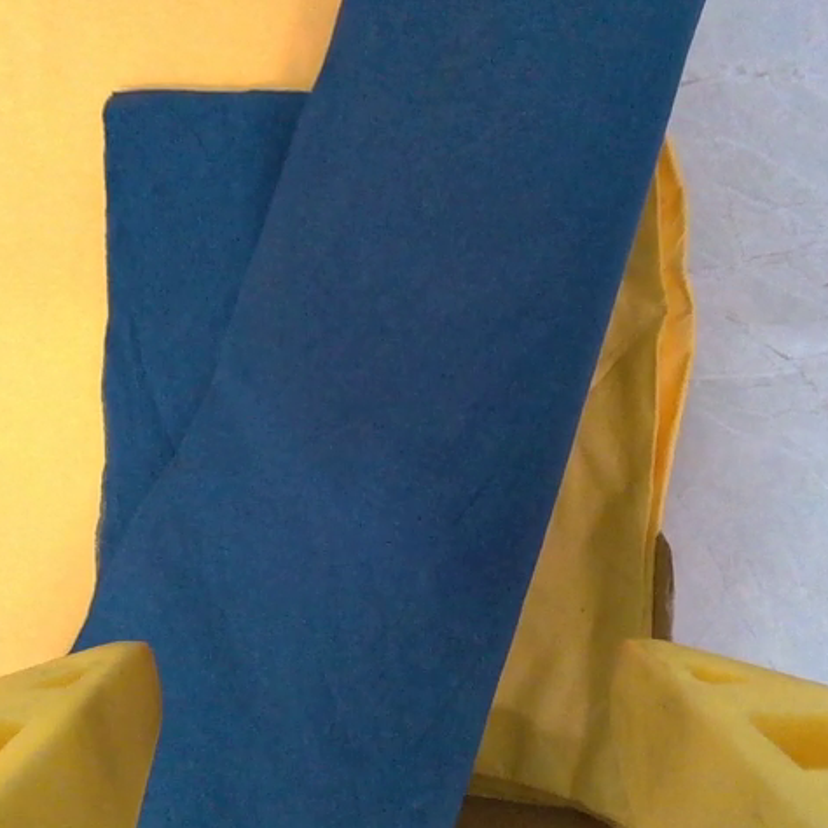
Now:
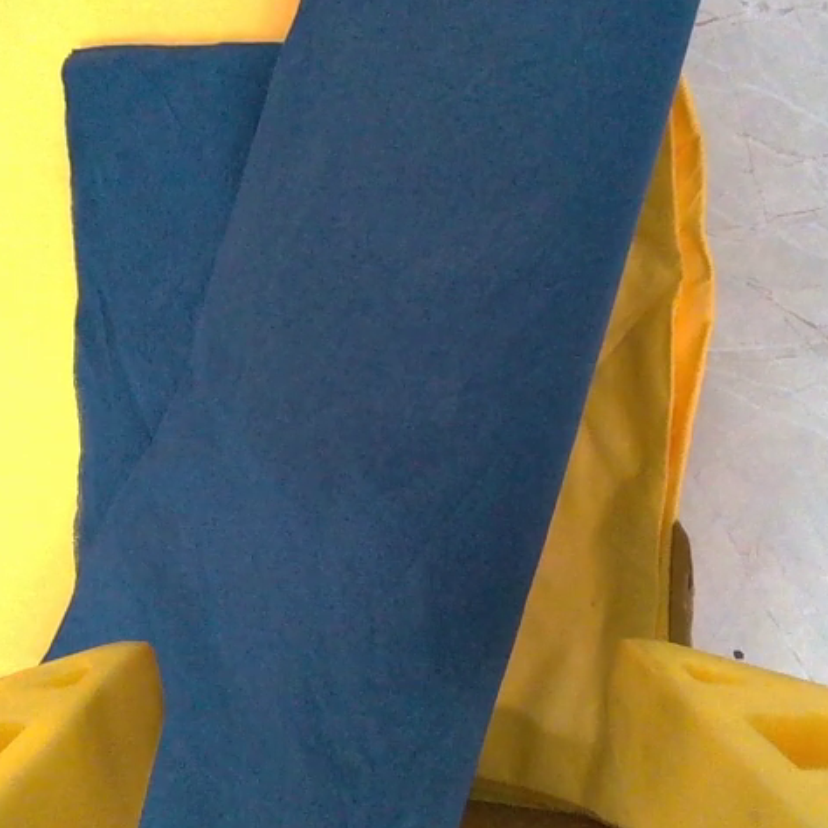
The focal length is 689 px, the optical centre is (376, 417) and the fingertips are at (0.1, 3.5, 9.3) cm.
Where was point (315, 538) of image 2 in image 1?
[330, 542]
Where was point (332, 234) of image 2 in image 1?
[353, 268]
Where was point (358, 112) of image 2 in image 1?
[380, 156]
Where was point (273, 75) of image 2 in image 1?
[299, 121]
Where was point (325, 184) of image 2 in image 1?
[347, 221]
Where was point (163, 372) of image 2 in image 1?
[187, 390]
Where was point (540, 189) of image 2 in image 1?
[540, 231]
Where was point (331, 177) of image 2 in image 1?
[353, 215]
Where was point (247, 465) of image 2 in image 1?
[266, 476]
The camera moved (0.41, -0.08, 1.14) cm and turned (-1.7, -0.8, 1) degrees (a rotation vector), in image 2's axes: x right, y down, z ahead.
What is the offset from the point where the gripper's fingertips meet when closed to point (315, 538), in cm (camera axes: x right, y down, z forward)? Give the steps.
Match in image 1: (330, 542)
Lens distortion: small
Without the rotation = (330, 542) rotated by (1.7, 0.8, -1) degrees = (342, 522)
Parallax in x = 342 - 315 = 27 px
Pixels from centre = 342 - 376 = -34 px
Depth = (focal length * move right - pixels from centre * move ahead) / parallax = (689 * 0.41 - (-34) * 1.14) / 27 = (282.49 - (-38.76)) / 27 = 321.25 / 27 = 11.9 cm
Right of the camera = (x - centre x) * depth / focal length = (315 - 376) * 11.9 / 689 = -1.1 cm
Down from the camera = (y - centre y) * depth / focal length = (538 - 417) * 11.9 / 689 = 2.1 cm
Offset = (right, down, depth) - fingertips = (-1.1, 2.1, 11.9) - (0.1, 3.5, 9.3) = (-1.2, -1.4, 2.6) cm
Between the fingers? no
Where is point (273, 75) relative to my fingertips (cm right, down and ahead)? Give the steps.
Match in image 1: (299, 121)
Lens distortion: small
Without the rotation = (299, 121) rotated by (1.7, 0.8, -1) degrees = (302, 98)
Parallax in x = 302 - 273 = 29 px
Pixels from centre = 302 - 376 = -74 px
Depth = (focal length * move right - pixels from centre * move ahead) / parallax = (689 * 0.41 - (-74) * 1.14) / 29 = (282.49 - (-84.36)) / 29 = 366.85 / 29 = 12.7 cm
Right of the camera = (x - centre x) * depth / focal length = (273 - 376) * 12.7 / 689 = -1.9 cm
Down from the camera = (y - centre y) * depth / focal length = (75 - 417) * 12.7 / 689 = -6.3 cm
Offset = (right, down, depth) - fingertips = (-1.9, -6.3, 12.7) - (0.1, 3.5, 9.3) = (-2.0, -9.8, 3.4) cm
Between the fingers? no
